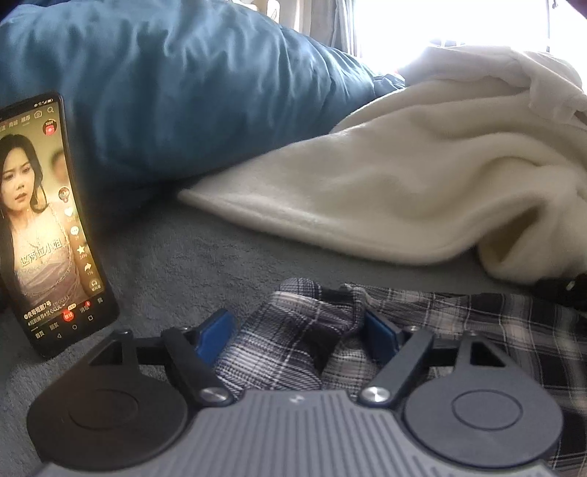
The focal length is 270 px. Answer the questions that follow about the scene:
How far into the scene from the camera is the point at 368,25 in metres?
1.078

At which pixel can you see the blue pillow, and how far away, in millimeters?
[176,91], 179 millimeters

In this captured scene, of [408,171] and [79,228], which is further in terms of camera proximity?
[408,171]

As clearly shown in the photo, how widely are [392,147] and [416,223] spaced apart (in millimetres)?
93

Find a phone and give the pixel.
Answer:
(48, 227)

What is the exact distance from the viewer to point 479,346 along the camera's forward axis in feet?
0.249

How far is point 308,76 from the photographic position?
0.293 metres

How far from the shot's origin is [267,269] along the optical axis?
0.185 meters

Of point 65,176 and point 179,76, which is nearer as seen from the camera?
point 65,176

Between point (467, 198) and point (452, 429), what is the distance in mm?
202

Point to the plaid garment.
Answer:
[293,352]

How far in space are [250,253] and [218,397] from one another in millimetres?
142

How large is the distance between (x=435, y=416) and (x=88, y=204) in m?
0.234

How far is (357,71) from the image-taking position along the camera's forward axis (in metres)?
0.418

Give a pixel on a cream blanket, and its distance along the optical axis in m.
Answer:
[403, 191], 0.223 m

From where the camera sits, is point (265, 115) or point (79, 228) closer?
point (79, 228)

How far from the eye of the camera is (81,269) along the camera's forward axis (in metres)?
0.132

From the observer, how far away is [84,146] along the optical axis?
13.9cm

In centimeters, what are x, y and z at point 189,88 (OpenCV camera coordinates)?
(-8.7, -13.2, 18.7)

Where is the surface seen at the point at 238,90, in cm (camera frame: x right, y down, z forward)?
(-5.3, -14.9, 22.2)

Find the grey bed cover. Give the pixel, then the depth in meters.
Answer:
[190,256], 0.190 meters

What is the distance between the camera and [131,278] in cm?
17.0
